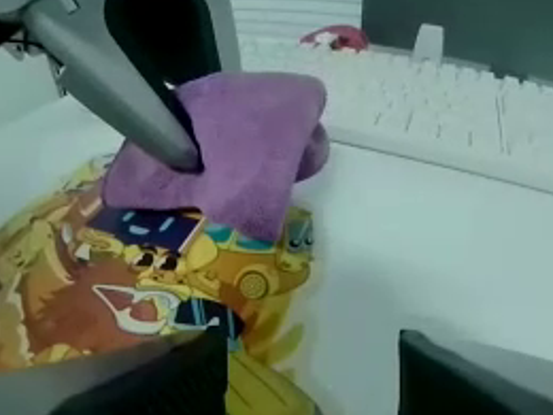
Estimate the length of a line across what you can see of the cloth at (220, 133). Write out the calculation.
Physical size ~ 6.3 cm
Edge pixels: (203, 213), (235, 72)
Apparent size = sqrt((235 - 203)**2 + (213 - 72)**2) = 145 px
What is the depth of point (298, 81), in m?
0.137
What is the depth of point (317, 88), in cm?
14.1
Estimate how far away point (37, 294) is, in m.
0.139
